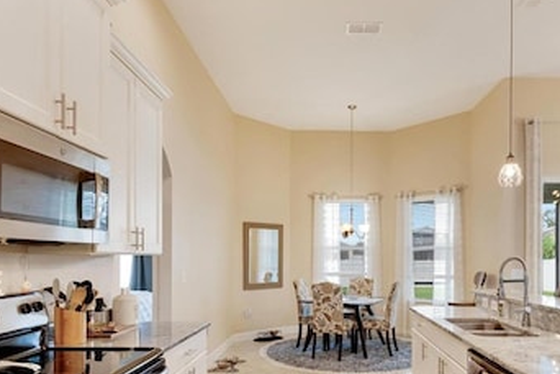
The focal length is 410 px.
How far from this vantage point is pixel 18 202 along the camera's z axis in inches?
64.7

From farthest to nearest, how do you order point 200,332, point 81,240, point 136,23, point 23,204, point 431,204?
point 431,204 → point 136,23 → point 200,332 → point 81,240 → point 23,204

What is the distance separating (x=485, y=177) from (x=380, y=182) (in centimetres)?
210

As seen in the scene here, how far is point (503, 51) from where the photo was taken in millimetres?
4668

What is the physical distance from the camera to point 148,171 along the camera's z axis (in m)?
2.99

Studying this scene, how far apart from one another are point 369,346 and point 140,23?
16.2 ft

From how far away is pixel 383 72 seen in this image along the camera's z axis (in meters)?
5.38

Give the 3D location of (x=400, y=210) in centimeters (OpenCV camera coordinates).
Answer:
(213, 44, 697)

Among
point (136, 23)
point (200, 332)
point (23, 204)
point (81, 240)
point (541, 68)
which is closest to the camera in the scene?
point (23, 204)

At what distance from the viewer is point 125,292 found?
281 cm

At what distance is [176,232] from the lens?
432 centimetres

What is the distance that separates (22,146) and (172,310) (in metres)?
2.76

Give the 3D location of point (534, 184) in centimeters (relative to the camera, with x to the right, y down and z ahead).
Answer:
(332, -2, 504)

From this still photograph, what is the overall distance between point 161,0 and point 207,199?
7.24 feet

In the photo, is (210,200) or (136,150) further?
(210,200)

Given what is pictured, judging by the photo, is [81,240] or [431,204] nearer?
[81,240]

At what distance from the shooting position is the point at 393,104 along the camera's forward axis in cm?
635

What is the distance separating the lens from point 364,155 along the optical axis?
7.56 metres

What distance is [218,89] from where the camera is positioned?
242 inches

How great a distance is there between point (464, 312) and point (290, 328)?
14.0ft

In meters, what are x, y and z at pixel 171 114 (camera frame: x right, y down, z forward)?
(-0.98, -0.64, 4.22)

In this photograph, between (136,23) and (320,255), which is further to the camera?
(320,255)

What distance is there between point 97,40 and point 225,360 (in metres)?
4.12
